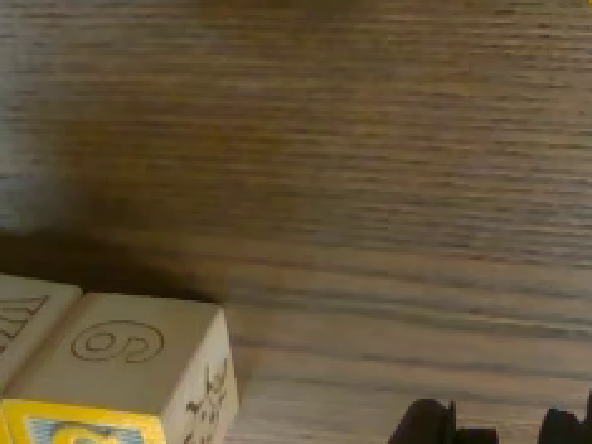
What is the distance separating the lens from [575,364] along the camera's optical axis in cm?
16.0

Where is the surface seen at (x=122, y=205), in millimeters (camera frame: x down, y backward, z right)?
(-4, -169, -33)

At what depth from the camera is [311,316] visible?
0.564ft

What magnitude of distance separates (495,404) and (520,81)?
0.245 feet

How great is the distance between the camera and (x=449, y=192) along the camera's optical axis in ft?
0.478

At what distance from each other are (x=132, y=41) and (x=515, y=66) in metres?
0.066

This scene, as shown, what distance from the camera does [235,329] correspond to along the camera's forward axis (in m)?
0.180

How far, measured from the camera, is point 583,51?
0.406ft

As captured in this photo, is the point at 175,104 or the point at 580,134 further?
the point at 175,104

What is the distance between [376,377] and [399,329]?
1.5 cm

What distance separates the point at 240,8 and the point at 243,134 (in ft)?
0.079

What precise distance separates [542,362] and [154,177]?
0.084 meters

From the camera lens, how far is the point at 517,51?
127 millimetres

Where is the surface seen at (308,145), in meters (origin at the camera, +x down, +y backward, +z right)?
(-0.014, -0.149, 0.003)

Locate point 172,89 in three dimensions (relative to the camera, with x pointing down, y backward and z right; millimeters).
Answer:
(-24, -151, -21)

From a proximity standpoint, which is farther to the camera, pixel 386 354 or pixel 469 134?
pixel 386 354

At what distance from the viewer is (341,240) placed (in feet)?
0.521

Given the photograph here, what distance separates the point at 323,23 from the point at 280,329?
0.069m

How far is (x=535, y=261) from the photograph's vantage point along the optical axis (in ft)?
0.488

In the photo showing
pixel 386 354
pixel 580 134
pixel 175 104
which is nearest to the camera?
pixel 580 134

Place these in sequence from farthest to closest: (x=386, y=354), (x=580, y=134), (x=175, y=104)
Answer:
1. (x=386, y=354)
2. (x=175, y=104)
3. (x=580, y=134)

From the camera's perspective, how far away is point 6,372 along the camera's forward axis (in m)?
0.167
